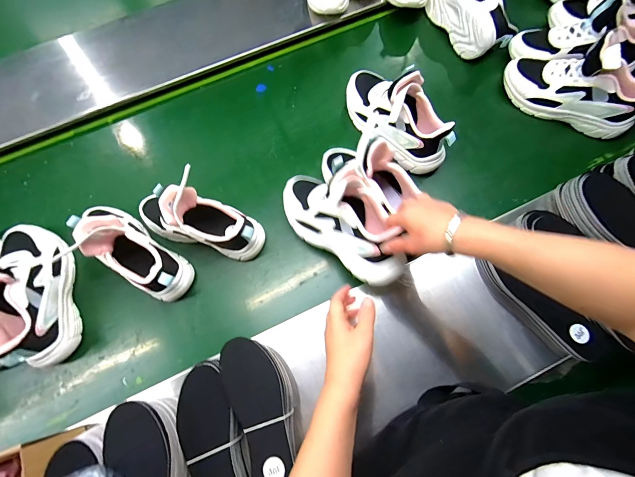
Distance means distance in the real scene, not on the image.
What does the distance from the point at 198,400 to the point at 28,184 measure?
57.4 cm

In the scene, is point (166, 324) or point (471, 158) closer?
point (166, 324)

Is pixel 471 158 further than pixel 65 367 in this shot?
Yes

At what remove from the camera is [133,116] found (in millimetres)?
649

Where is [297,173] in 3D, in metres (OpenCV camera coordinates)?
(-0.041, -0.131, 0.603)

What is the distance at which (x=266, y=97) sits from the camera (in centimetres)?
67.1

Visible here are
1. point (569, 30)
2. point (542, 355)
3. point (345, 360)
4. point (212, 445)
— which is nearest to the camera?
point (345, 360)

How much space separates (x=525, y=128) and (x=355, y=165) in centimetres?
46.2

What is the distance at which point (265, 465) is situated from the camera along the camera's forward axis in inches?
15.33

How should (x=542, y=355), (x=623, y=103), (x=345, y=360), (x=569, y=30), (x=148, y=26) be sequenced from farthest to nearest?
(x=148, y=26) > (x=569, y=30) > (x=623, y=103) > (x=542, y=355) > (x=345, y=360)

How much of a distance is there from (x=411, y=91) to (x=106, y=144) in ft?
2.040

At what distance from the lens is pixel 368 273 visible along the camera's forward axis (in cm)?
46.0

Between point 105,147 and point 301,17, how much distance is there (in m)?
0.531

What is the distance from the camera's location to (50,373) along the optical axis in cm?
50.4

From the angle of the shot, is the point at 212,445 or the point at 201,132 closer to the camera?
the point at 212,445

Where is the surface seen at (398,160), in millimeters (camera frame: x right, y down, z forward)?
(159, -153, 591)

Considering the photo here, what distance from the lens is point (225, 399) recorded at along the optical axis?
41.5 cm

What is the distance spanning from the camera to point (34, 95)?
64.8 cm

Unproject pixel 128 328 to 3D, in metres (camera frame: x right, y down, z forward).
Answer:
(-0.333, 0.158, 0.531)

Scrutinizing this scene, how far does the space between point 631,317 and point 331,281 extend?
14.52 inches

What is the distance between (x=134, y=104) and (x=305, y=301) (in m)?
0.572

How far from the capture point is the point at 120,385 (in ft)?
1.624

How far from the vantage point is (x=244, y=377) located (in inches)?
16.60
